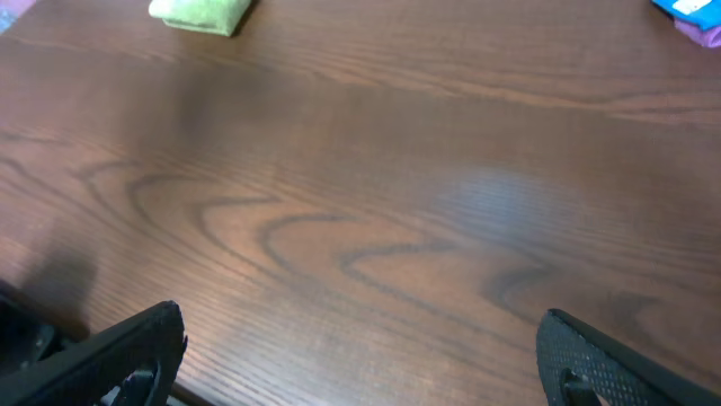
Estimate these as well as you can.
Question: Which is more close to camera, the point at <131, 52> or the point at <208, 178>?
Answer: the point at <208, 178>

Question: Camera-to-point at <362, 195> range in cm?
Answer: approximately 38.9 centimeters

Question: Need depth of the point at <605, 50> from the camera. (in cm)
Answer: approximately 41.2 centimeters

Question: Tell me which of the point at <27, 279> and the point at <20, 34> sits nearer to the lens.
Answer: the point at <27, 279>

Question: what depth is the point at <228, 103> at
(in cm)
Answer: approximately 50.3 centimeters

